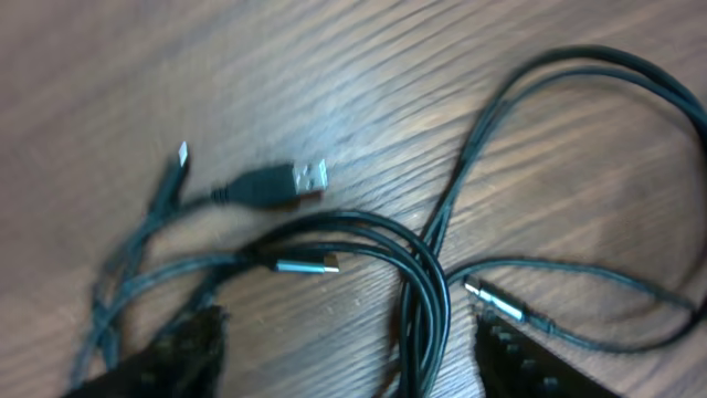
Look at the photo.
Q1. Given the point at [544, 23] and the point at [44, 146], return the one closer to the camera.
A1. the point at [44, 146]

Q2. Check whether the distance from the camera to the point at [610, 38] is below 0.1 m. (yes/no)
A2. no

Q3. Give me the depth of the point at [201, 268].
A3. 0.159 m

